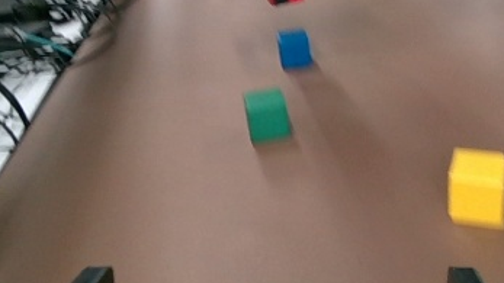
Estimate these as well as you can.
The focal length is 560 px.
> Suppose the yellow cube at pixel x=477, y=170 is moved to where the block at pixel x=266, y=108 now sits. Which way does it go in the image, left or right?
left
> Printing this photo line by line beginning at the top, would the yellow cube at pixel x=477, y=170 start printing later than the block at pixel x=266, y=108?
yes
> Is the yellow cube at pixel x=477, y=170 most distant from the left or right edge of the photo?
left
